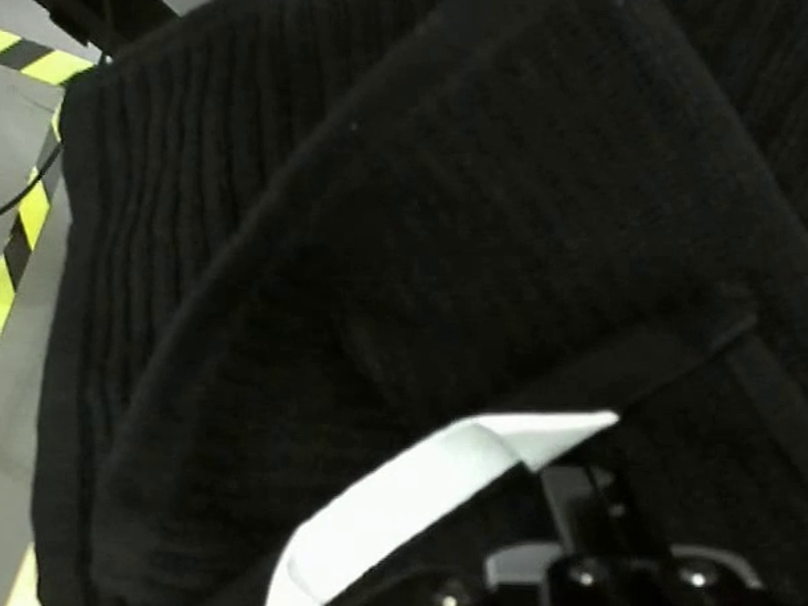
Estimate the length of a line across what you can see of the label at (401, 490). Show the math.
Actual span ≈ 1.4 cm
Endpoints: (383, 464), (428, 530)
Apparent span = √((428 − 383)² + (530 − 464)²) = 80 px
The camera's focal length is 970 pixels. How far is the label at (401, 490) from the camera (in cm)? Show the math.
Depth = focal length × actual span ÷ apparent span = 970 × 1.4 ÷ 80 = 17.0 cm
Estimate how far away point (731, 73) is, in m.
0.183
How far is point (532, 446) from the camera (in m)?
0.172
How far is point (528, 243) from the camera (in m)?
0.194
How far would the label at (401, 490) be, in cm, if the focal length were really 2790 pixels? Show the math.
Depth = focal length × actual span ÷ apparent span = 2790 × 1.4 ÷ 80 = 48.8 cm
